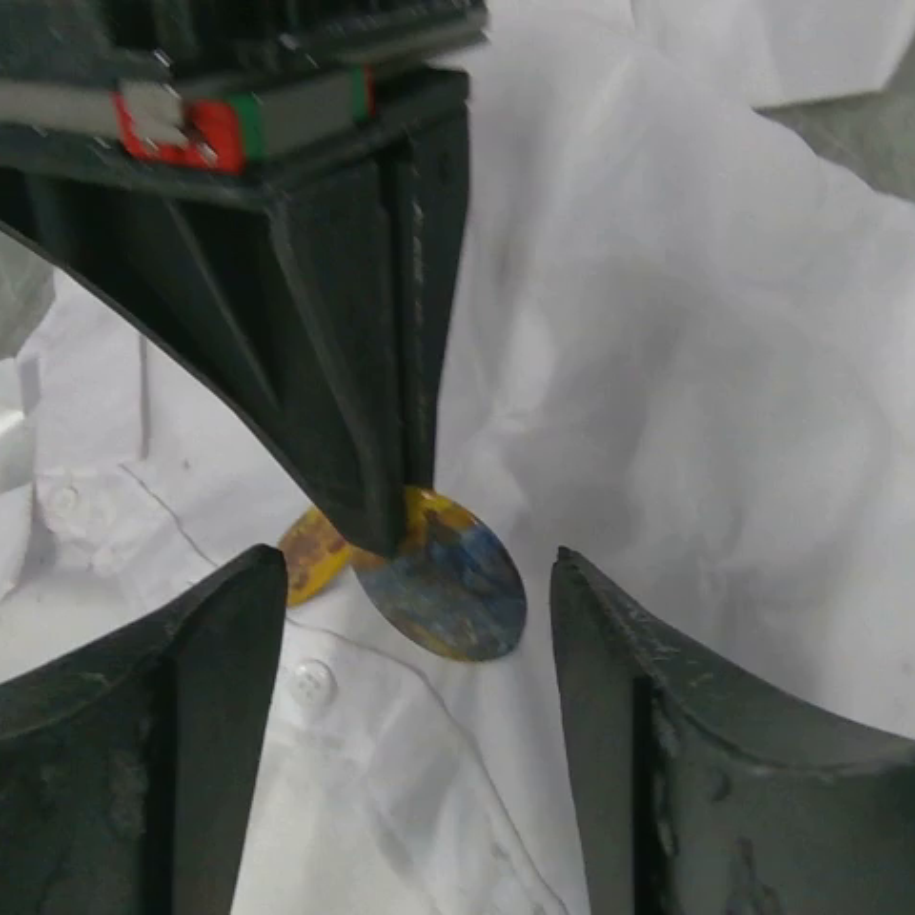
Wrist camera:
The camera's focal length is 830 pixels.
the coin at pixel (x=443, y=589) width (real):
3.0 centimetres.
camera-to-coin at pixel (x=443, y=589) distance:
16.7 centimetres.
